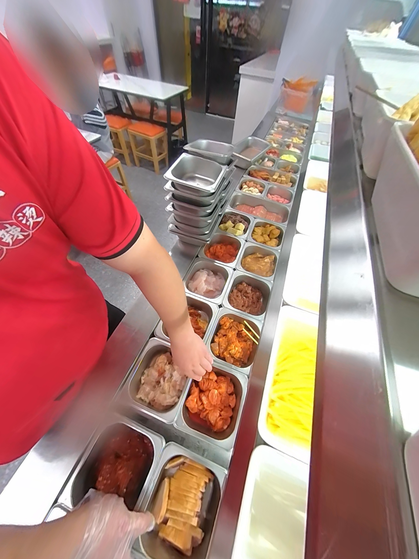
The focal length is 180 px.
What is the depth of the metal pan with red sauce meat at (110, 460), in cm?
43.2
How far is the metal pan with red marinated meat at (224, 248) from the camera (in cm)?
79.9
